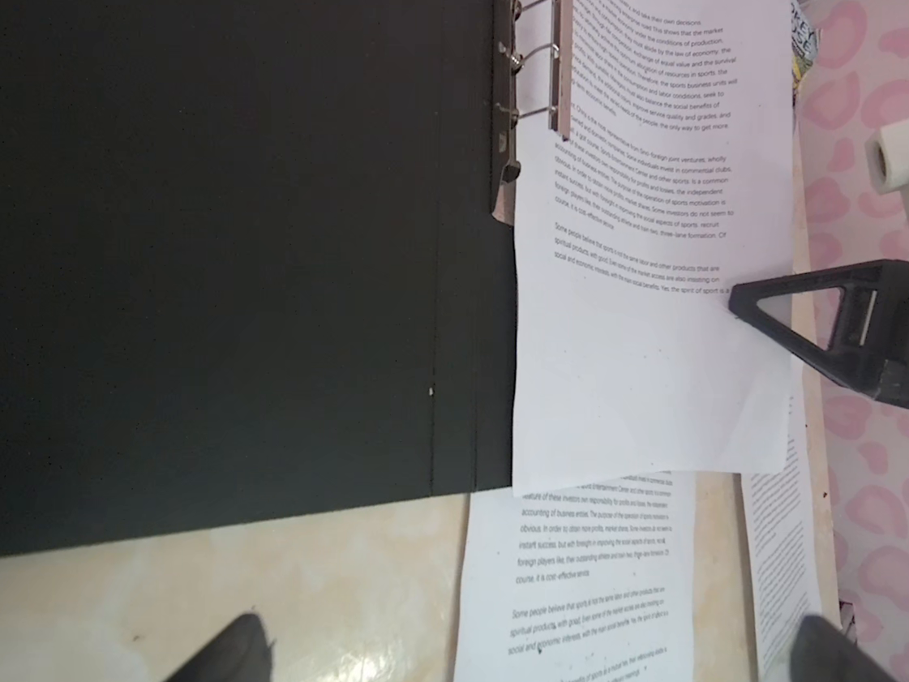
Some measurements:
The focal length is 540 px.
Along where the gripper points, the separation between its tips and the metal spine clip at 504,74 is 19.6cm.
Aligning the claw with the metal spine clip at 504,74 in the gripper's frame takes 0.6cm left and 7.6cm up.
